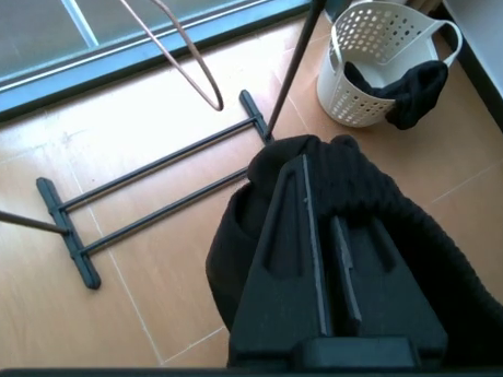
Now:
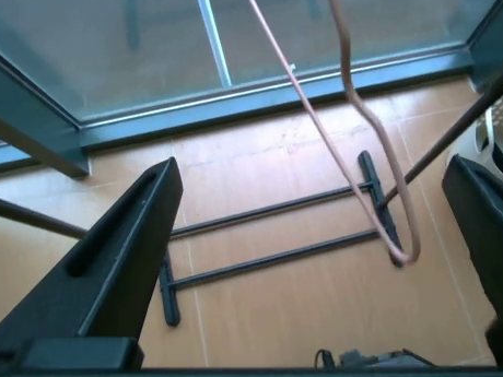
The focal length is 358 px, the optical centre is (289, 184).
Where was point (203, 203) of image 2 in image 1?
[97, 169]
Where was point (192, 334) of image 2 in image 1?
[117, 292]
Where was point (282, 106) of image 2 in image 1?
[158, 58]
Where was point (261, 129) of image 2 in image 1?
[139, 85]
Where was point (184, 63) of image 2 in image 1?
[35, 25]
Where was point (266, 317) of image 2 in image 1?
[185, 257]
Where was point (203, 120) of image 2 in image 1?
[75, 85]
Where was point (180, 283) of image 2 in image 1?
[92, 248]
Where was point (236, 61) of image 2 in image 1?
[94, 17]
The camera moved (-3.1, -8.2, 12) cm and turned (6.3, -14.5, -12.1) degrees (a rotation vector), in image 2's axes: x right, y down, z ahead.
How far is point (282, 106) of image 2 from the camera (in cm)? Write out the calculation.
In image 1: (158, 58)
Lens distortion: small
Without the rotation = (158, 58) rotated by (-6.3, 14.5, 12.1) degrees = (278, 92)
Parallax in y = 92 - 106 = -14 px
Pixels from centre = 92 - 184 = -92 px
Depth = (focal length × move down - pixels from centre × move ahead) / parallax = (358 × (-8.2) - (-92) × 12) / (-14) = (-2935.6 - (-1104)) / (-14) = -1831.6 / (-14) = 130.8 cm
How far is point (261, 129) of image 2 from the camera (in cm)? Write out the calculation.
In image 1: (139, 85)
Lens distortion: small
Without the rotation = (139, 85) rotated by (-6.3, 14.5, 12.1) degrees = (257, 113)
Parallax in y = 113 - 129 = -16 px
Pixels from centre = 113 - 184 = -71 px
Depth = (focal length × move down - pixels from centre × move ahead) / parallax = (358 × (-8.2) - (-71) × 12) / (-16) = (-2935.6 - (-852)) / (-16) = -2083.6 / (-16) = 130.2 cm
